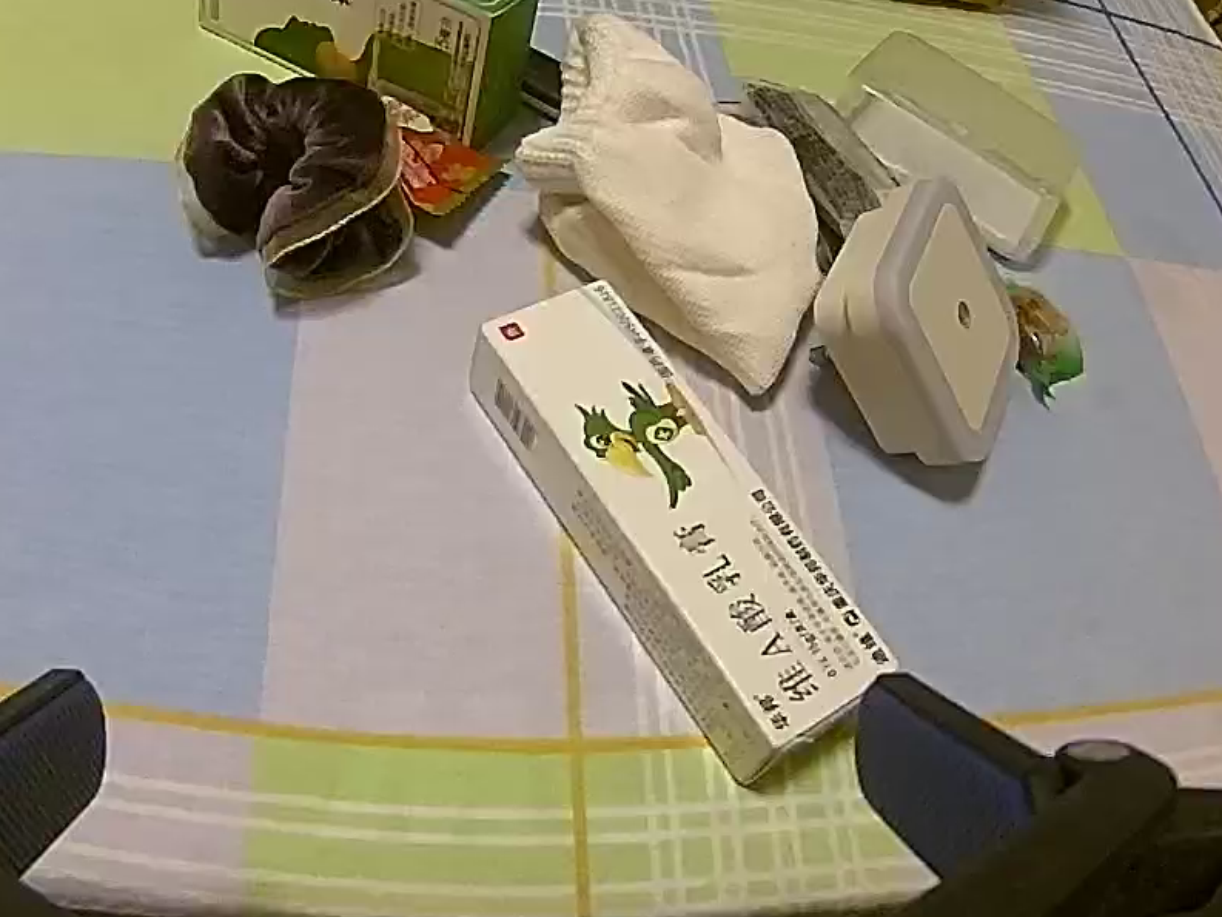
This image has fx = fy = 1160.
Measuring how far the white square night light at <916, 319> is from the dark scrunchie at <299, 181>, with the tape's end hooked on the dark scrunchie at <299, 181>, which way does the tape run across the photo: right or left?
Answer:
right
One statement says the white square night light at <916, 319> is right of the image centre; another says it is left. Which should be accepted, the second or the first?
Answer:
the first
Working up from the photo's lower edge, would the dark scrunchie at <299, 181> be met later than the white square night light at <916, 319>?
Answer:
yes
